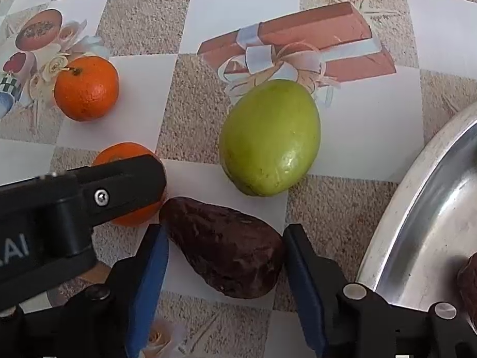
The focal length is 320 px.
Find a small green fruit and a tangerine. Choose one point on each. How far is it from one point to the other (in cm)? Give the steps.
Small green fruit: pixel (270, 133), depth ≈ 10.9 cm
Tangerine: pixel (87, 86), depth ≈ 14.3 cm
Gap in the image plane ≈ 8.6 cm
Depth gap = 14.3 - 10.9 = 3.4 cm
Straight-line distance = √(gap in the image plane² + depth gap²) = √(8.6² + 3.4²) = 9.2 cm
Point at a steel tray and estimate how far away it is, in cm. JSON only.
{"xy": [465, 193], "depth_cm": 11.4}
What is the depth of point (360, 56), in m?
0.144
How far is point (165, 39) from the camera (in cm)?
17.3
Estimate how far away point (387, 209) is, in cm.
9.4
